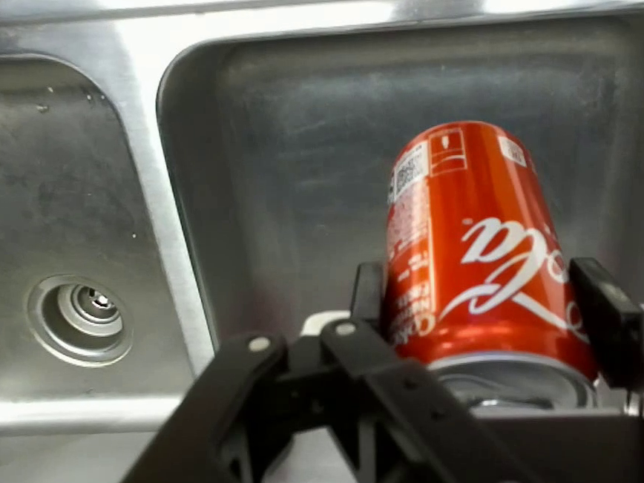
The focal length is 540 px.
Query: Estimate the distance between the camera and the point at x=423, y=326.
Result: 121 millimeters
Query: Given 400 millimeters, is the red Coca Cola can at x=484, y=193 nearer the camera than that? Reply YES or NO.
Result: YES
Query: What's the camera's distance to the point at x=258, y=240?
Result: 516 millimeters
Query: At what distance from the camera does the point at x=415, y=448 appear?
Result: 80 millimeters
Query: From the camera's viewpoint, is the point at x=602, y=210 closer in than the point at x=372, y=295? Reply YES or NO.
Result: NO
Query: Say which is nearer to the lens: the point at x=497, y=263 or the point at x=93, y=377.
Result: The point at x=497, y=263
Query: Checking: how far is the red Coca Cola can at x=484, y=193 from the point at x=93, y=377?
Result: 600 millimeters
